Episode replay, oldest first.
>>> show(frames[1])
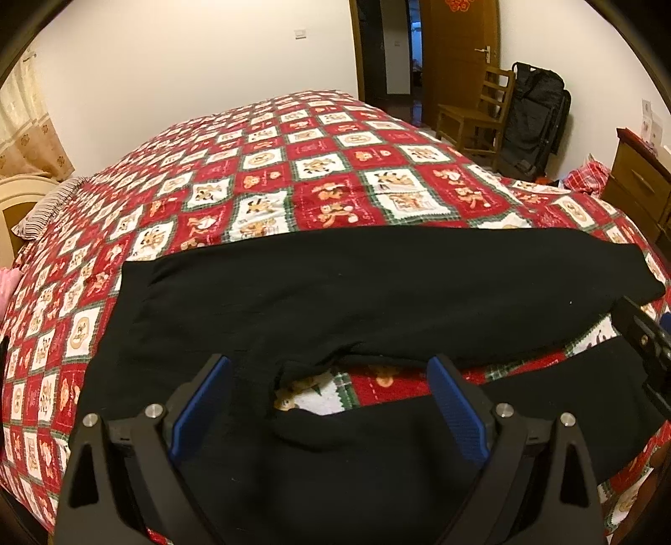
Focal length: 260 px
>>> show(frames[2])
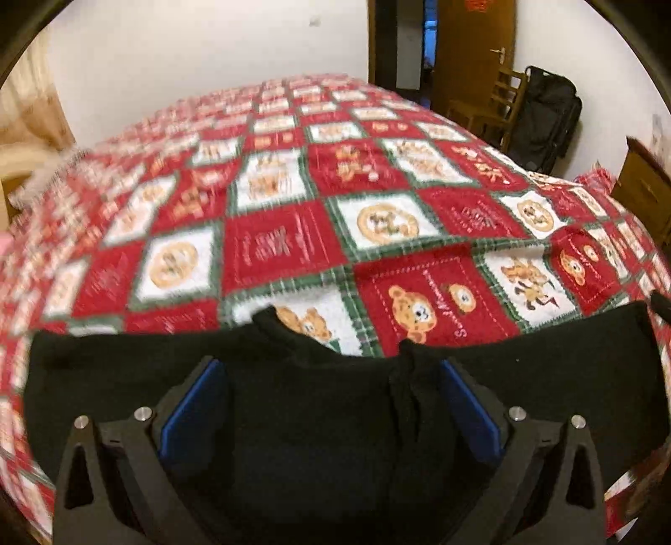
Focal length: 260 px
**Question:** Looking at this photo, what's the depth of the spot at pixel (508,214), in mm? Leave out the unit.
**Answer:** 218

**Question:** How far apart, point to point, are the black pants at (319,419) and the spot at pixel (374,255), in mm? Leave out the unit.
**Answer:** 113

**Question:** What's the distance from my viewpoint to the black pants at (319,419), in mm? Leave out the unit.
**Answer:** 128

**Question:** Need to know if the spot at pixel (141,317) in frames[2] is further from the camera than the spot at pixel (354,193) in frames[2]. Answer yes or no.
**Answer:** No.

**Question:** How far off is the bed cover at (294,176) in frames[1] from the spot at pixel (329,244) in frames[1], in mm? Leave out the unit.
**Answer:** 187

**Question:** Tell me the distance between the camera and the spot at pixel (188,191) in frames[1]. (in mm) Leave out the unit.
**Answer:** 399

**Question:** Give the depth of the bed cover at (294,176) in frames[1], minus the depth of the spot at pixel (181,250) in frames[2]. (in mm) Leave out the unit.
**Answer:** 169

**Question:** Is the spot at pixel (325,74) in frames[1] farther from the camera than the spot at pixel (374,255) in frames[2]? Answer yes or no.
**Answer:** Yes.

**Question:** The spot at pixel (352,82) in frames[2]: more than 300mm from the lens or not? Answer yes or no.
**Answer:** Yes.

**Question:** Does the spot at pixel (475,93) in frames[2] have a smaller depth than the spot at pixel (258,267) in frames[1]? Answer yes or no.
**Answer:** No.

